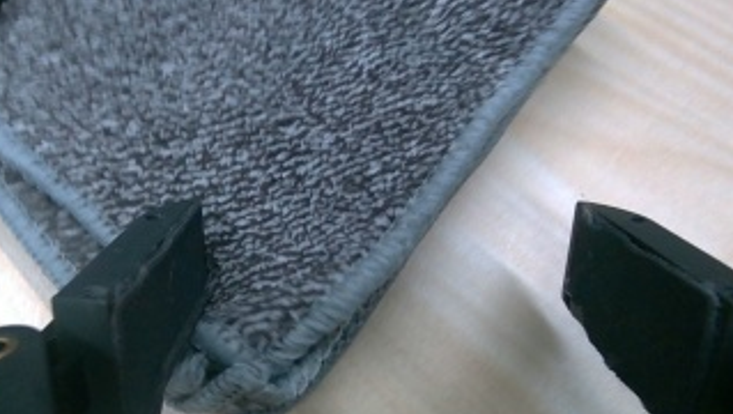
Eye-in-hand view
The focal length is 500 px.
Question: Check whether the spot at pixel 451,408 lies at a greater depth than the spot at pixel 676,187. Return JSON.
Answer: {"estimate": false}

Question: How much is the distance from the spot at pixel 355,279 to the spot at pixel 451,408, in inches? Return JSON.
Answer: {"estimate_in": 1.6}

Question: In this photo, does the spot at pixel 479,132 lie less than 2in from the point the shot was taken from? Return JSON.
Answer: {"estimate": false}

